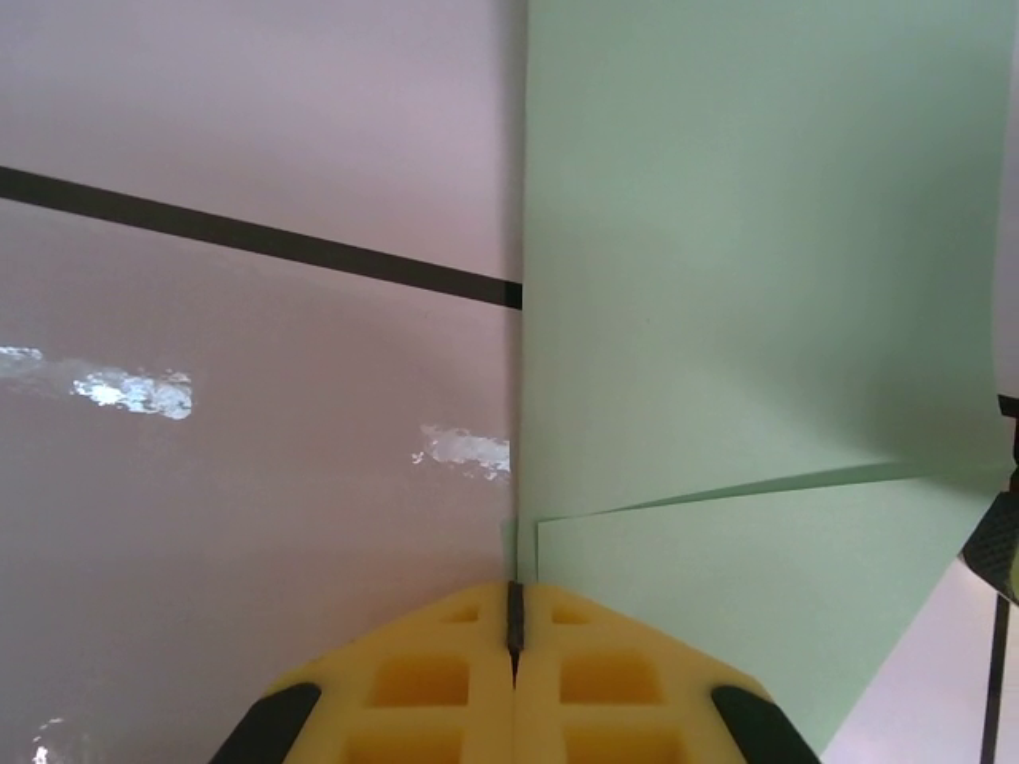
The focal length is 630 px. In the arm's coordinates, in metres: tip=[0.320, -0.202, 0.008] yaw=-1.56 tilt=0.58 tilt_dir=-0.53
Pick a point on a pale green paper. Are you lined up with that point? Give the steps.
Pale green paper: pixel (761, 214)
Spot straight below the gripper: (514, 613)
Offset right in the image ≈ 0.043 m
Offset up in the image ≈ 0.064 m
Image right, in the arm's axes = (cos(yaw), sin(yaw)) = (cos(-1.56), sin(-1.56)) = (0.011, -1.000)
Image up, in the arm's axes = (-sin(yaw), cos(yaw)) = (1.000, 0.011)
Move = offset right × image right + offset up × image up = 0.043 × (0.011, -1.000) + 0.064 × (1.000, 0.011) = (0.064, -0.042) m
Goal = tip + move = (0.320, -0.202) + (0.064, -0.042) = (0.384, -0.244) m
Distance to move = √(0.064² + (-0.042)²) = 0.077 m
Lined up (within 0.02 m)? 0.077 ≥ 0.02, so no
